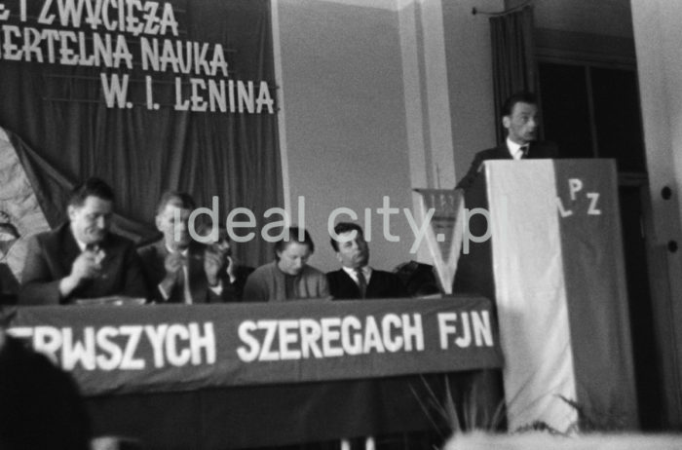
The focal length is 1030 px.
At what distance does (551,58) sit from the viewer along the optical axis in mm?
7820

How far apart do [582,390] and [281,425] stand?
122 cm

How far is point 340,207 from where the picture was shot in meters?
7.07

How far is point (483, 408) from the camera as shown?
12.6ft

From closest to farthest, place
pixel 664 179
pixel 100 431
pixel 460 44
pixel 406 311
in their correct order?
1. pixel 100 431
2. pixel 406 311
3. pixel 664 179
4. pixel 460 44

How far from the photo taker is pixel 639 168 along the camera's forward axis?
812 cm

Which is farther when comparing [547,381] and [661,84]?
[661,84]

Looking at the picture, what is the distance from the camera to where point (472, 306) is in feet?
12.7

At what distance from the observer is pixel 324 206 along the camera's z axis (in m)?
7.03

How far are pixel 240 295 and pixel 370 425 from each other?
1698mm

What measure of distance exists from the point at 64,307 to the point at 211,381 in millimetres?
527

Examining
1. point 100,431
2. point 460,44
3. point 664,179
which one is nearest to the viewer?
point 100,431

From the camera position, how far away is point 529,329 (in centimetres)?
398

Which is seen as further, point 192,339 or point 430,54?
point 430,54

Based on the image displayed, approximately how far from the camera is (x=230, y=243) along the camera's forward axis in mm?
6449

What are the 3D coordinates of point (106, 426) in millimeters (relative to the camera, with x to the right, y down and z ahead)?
(-724, 622, 3193)

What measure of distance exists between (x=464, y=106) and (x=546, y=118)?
2.92 ft

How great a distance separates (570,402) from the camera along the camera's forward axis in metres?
3.88

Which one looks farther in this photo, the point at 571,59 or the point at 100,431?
the point at 571,59

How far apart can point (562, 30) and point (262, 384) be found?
5256 millimetres

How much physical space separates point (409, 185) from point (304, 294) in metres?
2.84

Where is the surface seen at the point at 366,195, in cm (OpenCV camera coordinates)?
(18, -21, 722)

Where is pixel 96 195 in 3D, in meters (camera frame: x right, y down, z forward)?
(-0.84, -0.10, 3.55)
